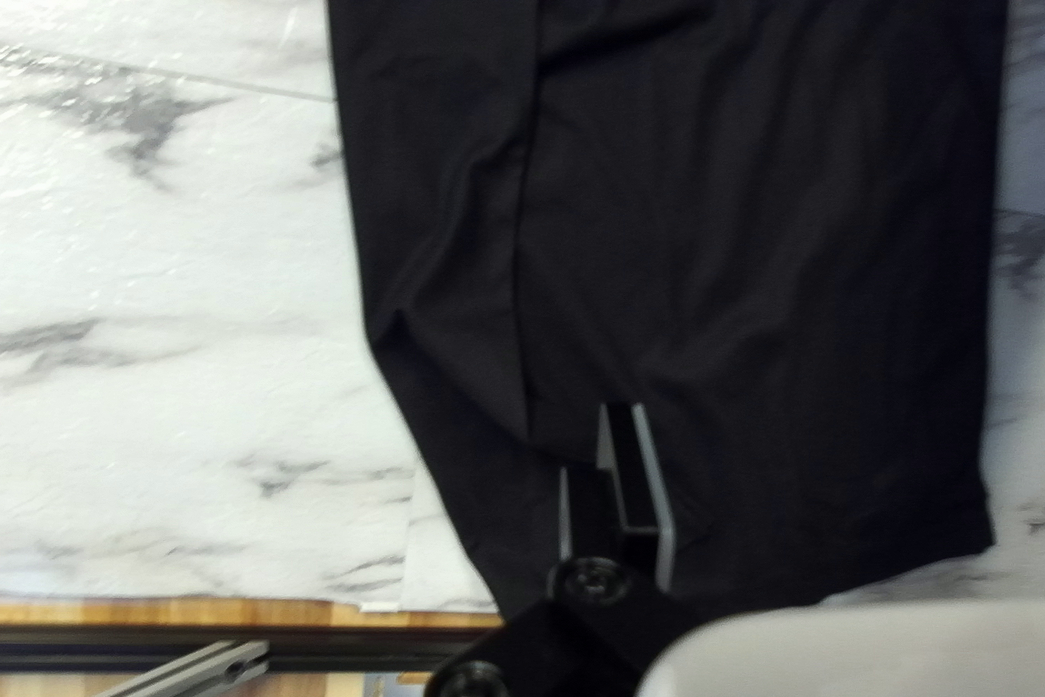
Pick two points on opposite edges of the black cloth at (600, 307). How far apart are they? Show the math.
Physical span ≈ 37.6 cm
Endpoints: (364, 307), (986, 307)
Span in pixels = 986 - 364 = 622 px
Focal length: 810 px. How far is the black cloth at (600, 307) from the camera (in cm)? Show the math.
Depth = focal length * physical span / span in pixels = 810 * 37.6 / 622 = 49.0 cm
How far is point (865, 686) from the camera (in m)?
0.072
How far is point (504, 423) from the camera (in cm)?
46.1
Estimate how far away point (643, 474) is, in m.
0.122
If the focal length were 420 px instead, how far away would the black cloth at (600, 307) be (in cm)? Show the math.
Depth = focal length * physical span / span in pixels = 420 * 37.6 / 622 = 25.4 cm
